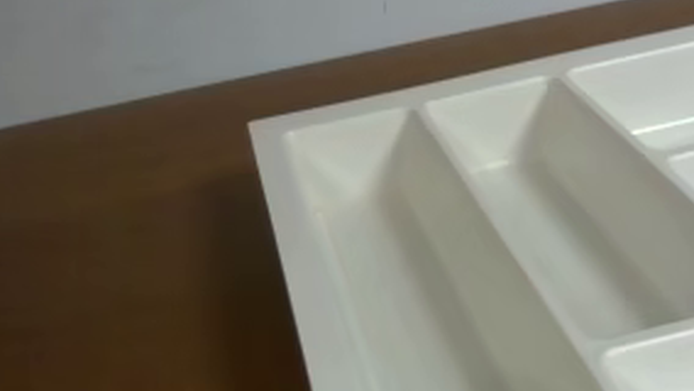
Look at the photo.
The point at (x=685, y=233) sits 33.9 cm from the camera.
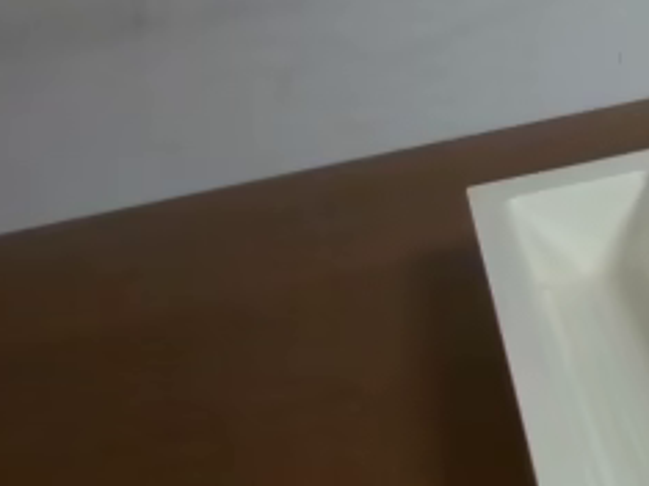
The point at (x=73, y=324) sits 53.0 cm from the camera.
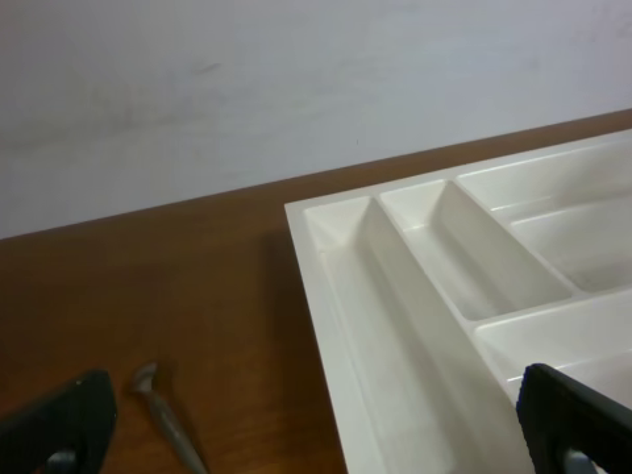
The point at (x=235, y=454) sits 27.0 cm from the camera.
